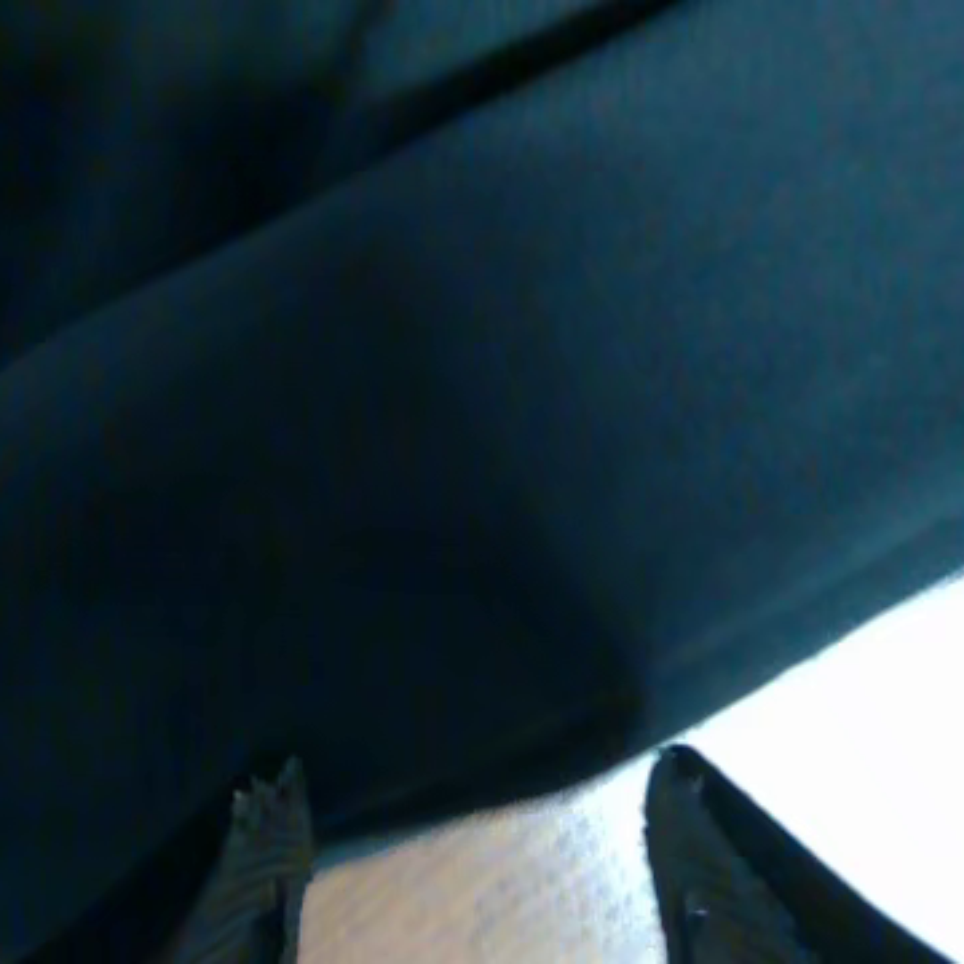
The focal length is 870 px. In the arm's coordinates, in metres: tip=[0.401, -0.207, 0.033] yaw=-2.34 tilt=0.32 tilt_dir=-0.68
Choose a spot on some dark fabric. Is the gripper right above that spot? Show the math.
Dark fabric: at (435, 494)
Spot straight below the gripper: (480, 679)
Gap right in the image ~ -0.007 m
Gap up in the image ~ 0.028 m
Image right, in the arm's axes = (cos(yaw), sin(yaw)) = (cos(-2.34), sin(-2.34)) = (-0.696, -0.718)
Image up, in the arm's axes = (-sin(yaw), cos(yaw)) = (0.718, -0.696)
Move = gap right * image right + gap up * image up = -0.007 * (-0.696, -0.718) + 0.028 * (0.718, -0.696) = (0.025, -0.014) m
Goal = tip + move = (0.401, -0.207) + (0.025, -0.014) = (0.426, -0.221) m
Distance to move = sqrt(0.025**2 + (-0.014)**2) = 0.029 m
Lined up (within 0.02 m)? 0.029 >= 0.02, so no
